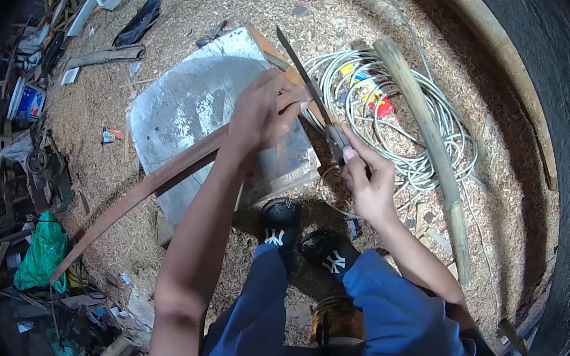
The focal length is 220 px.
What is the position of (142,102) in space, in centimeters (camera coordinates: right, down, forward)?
(-29.8, -16.1, 35.8)

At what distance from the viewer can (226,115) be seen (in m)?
0.354

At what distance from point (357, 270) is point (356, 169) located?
0.316 meters

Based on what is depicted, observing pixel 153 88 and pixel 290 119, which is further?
pixel 153 88

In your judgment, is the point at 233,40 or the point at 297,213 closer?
the point at 233,40

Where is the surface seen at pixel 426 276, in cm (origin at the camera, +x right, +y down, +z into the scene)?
(22.4, 15.5, 26.1)

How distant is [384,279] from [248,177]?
31.5cm

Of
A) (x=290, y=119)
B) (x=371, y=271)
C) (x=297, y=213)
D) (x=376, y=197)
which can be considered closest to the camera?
(x=376, y=197)

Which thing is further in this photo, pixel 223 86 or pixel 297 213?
pixel 297 213

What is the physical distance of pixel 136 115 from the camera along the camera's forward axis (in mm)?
362

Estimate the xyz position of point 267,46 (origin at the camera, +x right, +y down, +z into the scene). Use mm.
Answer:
(-53, -360, 509)

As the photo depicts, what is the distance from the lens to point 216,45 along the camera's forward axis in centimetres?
34.0

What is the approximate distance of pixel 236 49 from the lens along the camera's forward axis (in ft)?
1.111

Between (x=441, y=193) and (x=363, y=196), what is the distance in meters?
0.388

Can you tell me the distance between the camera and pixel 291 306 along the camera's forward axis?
2.068 ft

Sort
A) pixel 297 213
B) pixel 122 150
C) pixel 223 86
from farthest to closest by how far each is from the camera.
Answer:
pixel 122 150
pixel 297 213
pixel 223 86

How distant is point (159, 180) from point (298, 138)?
264 millimetres

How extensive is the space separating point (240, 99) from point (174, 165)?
16.7 centimetres

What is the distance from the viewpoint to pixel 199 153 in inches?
13.64

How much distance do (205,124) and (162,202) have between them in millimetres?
176

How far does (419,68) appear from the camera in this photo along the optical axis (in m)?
0.448

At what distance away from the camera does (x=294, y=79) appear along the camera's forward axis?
0.531 m

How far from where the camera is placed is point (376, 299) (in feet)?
0.999
